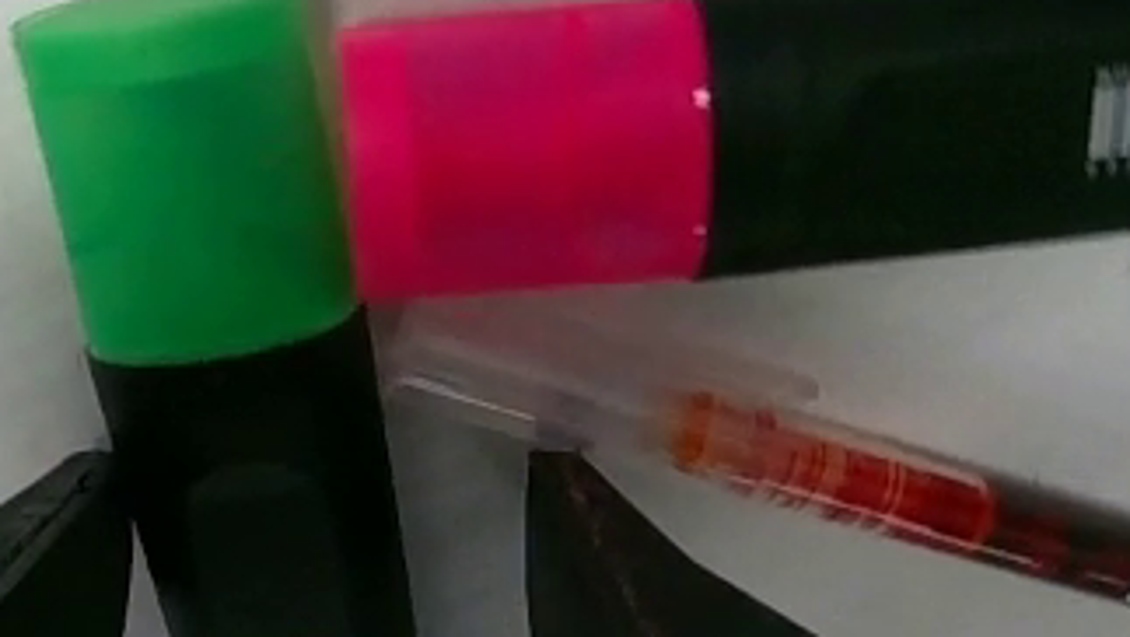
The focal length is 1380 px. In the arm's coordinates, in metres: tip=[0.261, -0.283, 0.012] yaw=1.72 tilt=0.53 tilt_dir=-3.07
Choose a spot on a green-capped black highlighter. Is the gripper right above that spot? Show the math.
Green-capped black highlighter: pixel (232, 470)
Where the gripper would land: (323, 479)
Offset right in the image ≈ -0.009 m
Offset up in the image ≈ 0.010 m
Image right, in the arm's axes = (cos(yaw), sin(yaw)) = (cos(1.72), sin(1.72)) = (-0.149, 0.989)
Image up, in the arm's axes = (-sin(yaw), cos(yaw)) = (-0.989, -0.149)
Move = offset right × image right + offset up × image up = -0.009 × (-0.149, 0.989) + 0.010 × (-0.989, -0.149) = (-0.009, -0.010) m
New position = tip + move = (0.261, -0.283) + (-0.009, -0.010) = (0.252, -0.293) m
Length of the move = √((-0.009)² + (-0.010)²) = 0.013 m
Lined up (within 0.02 m)? 0.013 < 0.02, so yes
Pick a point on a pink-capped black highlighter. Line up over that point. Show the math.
Pink-capped black highlighter: pixel (925, 134)
Where the gripper would land: (323, 479)
Offset right in the image ≈ 0.053 m
Offset up in the image ≈ 0.042 m
Image right, in the arm's axes = (cos(yaw), sin(yaw)) = (cos(1.72), sin(1.72)) = (-0.149, 0.989)
Image up, in the arm's axes = (-sin(yaw), cos(yaw)) = (-0.989, -0.149)
Move = offset right × image right + offset up × image up = 0.053 × (-0.149, 0.989) + 0.042 × (-0.989, -0.149) = (-0.049, 0.046) m
New position = tip + move = (0.261, -0.283) + (-0.049, 0.046) = (0.212, -0.237) m
Length of the move = √((-0.049)² + 0.046²) = 0.067 m
Lined up before moving (within 0.02 m)? 0.067 ≥ 0.02, so no
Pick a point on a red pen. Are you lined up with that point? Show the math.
Red pen: pixel (960, 509)
Where the gripper would land: (323, 479)
Offset right in the image ≈ 0.067 m
Offset up in the image ≈ -0.002 m
Image right, in the arm's axes = (cos(yaw), sin(yaw)) = (cos(1.72), sin(1.72)) = (-0.149, 0.989)
Image up, in the arm's axes = (-sin(yaw), cos(yaw)) = (-0.989, -0.149)
Move = offset right × image right + offset up × image up = 0.067 × (-0.149, 0.989) + (-0.002) × (-0.989, -0.149) = (-0.008, 0.067) m
New position = tip + move = (0.261, -0.283) + (-0.008, 0.067) = (0.253, -0.216) m
Length of the move = √((-0.008)² + 0.067²) = 0.067 m
Lined up (within 0.02 m)? 0.067 ≥ 0.02, so no
